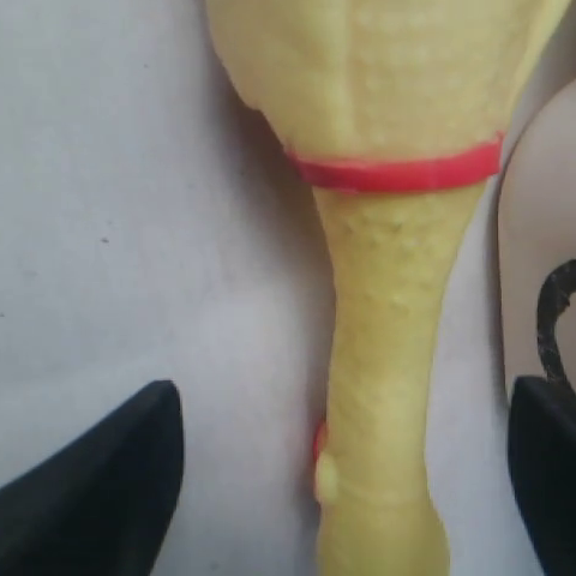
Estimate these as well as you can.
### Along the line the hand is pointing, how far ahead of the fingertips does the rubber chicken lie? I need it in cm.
0.7

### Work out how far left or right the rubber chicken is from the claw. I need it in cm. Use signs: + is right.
0.8

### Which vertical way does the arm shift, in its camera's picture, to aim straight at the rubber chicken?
up

